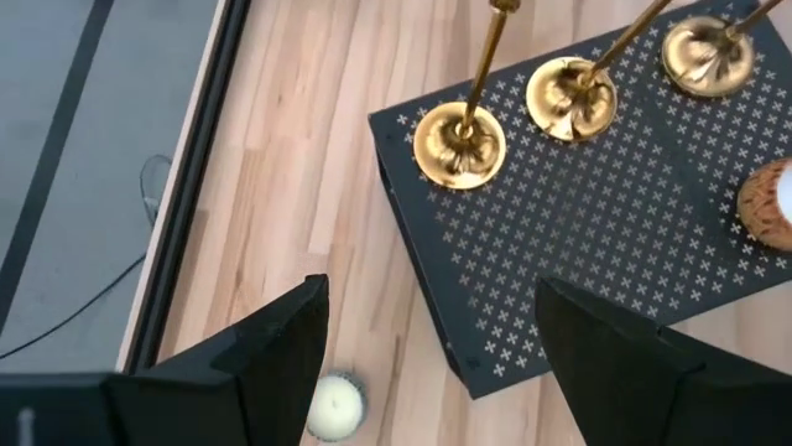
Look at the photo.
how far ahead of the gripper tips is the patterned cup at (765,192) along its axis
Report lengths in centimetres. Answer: 15.0 cm
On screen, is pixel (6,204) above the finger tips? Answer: yes
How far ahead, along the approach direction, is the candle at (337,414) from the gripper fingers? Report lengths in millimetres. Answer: 187 mm
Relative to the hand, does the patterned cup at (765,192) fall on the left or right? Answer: right
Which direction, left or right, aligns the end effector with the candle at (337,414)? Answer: left
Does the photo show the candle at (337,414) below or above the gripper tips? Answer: below
